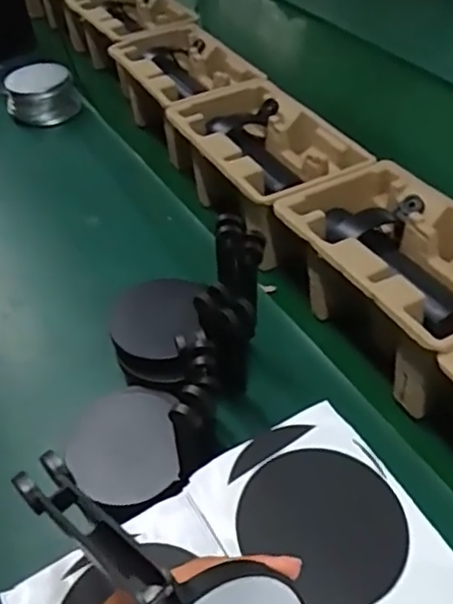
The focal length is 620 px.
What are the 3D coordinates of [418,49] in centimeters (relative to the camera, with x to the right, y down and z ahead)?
(40.8, -53.6, 130.5)

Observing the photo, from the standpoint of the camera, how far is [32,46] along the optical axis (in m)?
1.048

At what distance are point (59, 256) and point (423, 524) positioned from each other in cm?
49.6

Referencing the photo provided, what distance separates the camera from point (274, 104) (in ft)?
2.353

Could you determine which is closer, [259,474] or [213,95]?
[259,474]

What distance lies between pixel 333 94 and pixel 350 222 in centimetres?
109.5

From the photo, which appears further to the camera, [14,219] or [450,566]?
[14,219]

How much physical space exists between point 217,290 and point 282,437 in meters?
0.124

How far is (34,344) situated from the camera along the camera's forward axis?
61.3 cm

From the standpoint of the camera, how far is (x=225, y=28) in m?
1.717

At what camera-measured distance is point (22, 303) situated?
2.169 feet

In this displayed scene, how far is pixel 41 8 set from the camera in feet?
3.995

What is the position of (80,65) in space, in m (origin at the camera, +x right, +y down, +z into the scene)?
(-0.266, -0.430, 1.095)

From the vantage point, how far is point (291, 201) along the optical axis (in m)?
0.598

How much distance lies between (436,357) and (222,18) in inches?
58.07

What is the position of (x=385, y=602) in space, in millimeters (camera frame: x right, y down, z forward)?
(83, 157, 333)

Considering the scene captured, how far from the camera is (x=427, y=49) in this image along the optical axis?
4.263 feet

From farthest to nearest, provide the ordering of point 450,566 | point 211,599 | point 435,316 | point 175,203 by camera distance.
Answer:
1. point 175,203
2. point 435,316
3. point 450,566
4. point 211,599

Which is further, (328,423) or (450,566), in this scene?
(328,423)

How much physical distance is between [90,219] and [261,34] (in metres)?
1.154

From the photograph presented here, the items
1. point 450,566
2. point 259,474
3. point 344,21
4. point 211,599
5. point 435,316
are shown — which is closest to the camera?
point 211,599

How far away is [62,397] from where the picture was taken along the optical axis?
1.819 ft

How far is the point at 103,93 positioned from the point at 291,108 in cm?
45.1
